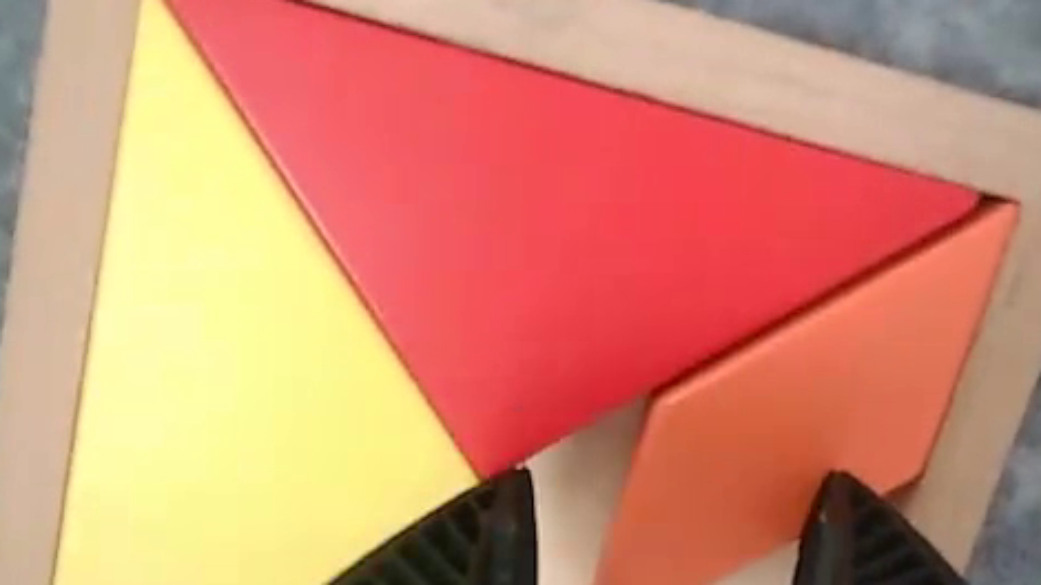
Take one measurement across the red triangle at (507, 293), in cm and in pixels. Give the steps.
Actual size ~ 4.5 cm
Endpoints: (464, 450), (568, 79)
Size in the image = sqrt((568 - 464)**2 + (450 - 79)**2) = 385 px
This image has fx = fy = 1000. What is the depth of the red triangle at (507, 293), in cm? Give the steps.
Depth = focal length * actual size / size in the image = 1000 * 4.5 / 385 = 11.7 cm
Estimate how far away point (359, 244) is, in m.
0.12
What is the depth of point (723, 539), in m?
0.13
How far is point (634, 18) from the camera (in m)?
0.11
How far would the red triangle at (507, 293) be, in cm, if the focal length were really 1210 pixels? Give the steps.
Depth = focal length * actual size / size in the image = 1210 * 4.5 / 385 = 14.1 cm
